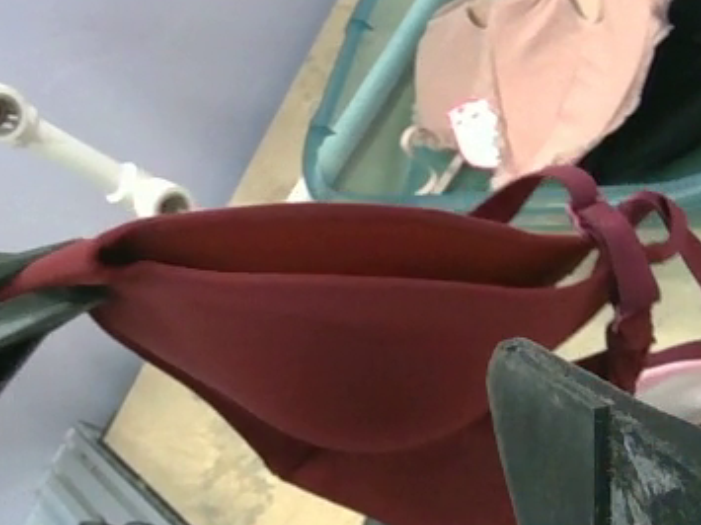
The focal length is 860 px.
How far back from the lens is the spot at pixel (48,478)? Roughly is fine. 0.85 m
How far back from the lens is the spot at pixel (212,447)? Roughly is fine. 0.72 m
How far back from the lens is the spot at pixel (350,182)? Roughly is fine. 0.67 m
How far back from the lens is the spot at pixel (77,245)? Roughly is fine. 0.19 m
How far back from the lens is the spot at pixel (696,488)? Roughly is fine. 0.09 m
